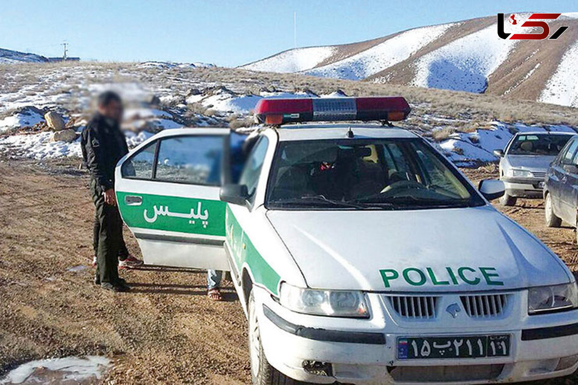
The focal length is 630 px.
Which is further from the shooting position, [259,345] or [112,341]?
[112,341]

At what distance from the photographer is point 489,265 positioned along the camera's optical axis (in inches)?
128

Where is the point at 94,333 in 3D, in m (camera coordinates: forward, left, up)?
(4.81, 1.48, -1.08)

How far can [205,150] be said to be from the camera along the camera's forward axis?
302 centimetres

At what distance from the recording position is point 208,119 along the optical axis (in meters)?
19.3

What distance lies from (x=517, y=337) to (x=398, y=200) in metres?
1.38

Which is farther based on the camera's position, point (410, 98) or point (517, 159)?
point (410, 98)

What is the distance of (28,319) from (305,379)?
2.96 meters

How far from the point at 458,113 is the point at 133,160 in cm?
2960

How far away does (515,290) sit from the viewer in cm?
314

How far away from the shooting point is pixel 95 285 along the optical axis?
6051 mm

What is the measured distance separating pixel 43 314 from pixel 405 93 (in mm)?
41021

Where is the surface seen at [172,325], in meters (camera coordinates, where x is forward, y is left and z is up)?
(5.04, 0.93, -1.06)

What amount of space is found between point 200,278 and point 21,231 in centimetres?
335

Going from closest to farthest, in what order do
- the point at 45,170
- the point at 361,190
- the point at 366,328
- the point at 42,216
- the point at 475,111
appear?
1. the point at 366,328
2. the point at 361,190
3. the point at 42,216
4. the point at 45,170
5. the point at 475,111

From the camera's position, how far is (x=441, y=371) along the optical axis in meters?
3.05

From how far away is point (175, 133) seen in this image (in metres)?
4.98

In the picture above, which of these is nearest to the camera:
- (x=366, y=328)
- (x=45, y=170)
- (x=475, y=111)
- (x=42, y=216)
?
(x=366, y=328)

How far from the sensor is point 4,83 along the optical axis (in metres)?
23.6

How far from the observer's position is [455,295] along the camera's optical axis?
3064mm

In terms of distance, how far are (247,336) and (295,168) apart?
136cm

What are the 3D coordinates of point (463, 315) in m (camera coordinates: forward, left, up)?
(3.04, -0.84, -0.59)

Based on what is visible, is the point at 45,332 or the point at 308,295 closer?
the point at 308,295
